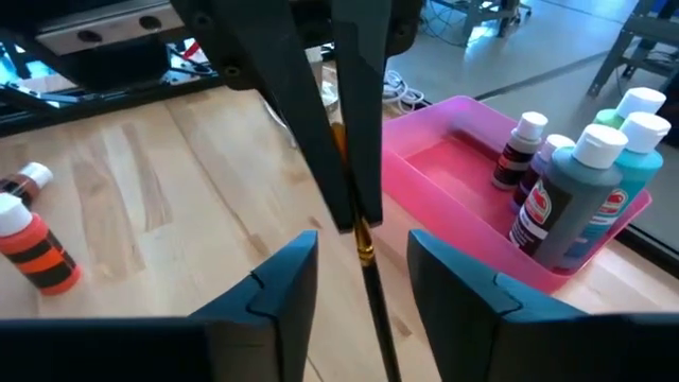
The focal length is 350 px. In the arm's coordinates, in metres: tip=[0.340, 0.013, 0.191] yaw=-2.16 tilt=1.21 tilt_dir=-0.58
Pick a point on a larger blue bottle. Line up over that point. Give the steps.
Larger blue bottle: pixel (644, 127)
Spot straight below the gripper: (370, 246)
Error right in the image ≈ 0.221 m
Error up in the image ≈ 0.156 m
Image right, in the arm's axes = (cos(yaw), sin(yaw)) = (cos(-2.16), sin(-2.16)) = (-0.556, -0.831)
Image up, in the arm's axes = (-sin(yaw), cos(yaw)) = (0.831, -0.556)
Move = error right * image right + error up * image up = 0.221 * (-0.556, -0.831) + 0.156 * (0.831, -0.556) = (0.007, -0.270) m
Target = tip + move = (0.340, 0.013) + (0.007, -0.270) = (0.347, -0.257) m
Distance to move = sqrt(0.007^2 + (-0.270)^2) = 0.270 m
Lined up already (within 0.02 m)? 0.270 >= 0.02, so no
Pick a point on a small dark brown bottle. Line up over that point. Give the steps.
Small dark brown bottle: pixel (22, 185)
Spot straight below the gripper: (370, 246)
Error right in the image ≈ -0.358 m
Error up in the image ≈ 0.210 m
Image right, in the arm's axes = (cos(yaw), sin(yaw)) = (cos(-2.16), sin(-2.16)) = (-0.556, -0.831)
Image up, in the arm's axes = (-sin(yaw), cos(yaw)) = (0.831, -0.556)
Move = error right * image right + error up * image up = -0.358 * (-0.556, -0.831) + 0.210 * (0.831, -0.556) = (0.374, 0.181) m
Target = tip + move = (0.340, 0.013) + (0.374, 0.181) = (0.714, 0.194) m
Distance to move = sqrt(0.374^2 + 0.181^2) = 0.415 m
Lined up already (within 0.02 m)? 0.415 >= 0.02, so no
